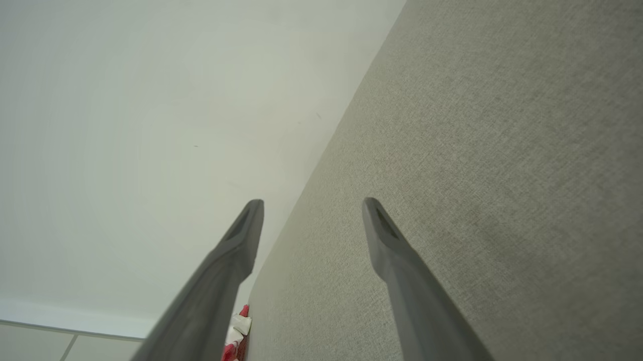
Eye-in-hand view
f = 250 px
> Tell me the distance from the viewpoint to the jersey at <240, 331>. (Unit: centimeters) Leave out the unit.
55.9
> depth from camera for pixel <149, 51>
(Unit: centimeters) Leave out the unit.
48.6
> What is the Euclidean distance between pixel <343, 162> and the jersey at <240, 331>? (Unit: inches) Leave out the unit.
18.5
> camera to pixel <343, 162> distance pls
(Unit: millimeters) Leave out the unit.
335
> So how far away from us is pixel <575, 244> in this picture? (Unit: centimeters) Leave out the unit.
10.3
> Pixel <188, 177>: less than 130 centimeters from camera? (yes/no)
Yes.
